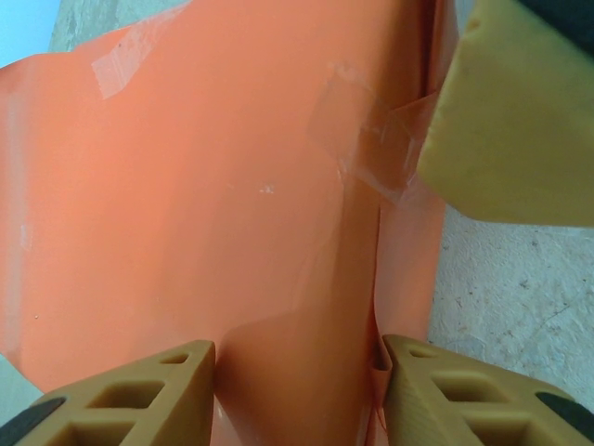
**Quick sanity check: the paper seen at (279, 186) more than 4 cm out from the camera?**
Yep.

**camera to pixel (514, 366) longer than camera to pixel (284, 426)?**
Yep.

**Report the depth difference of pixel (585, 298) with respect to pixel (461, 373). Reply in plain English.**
The depth gap between pixel (461, 373) and the farther pixel (585, 298) is 3.6 cm.

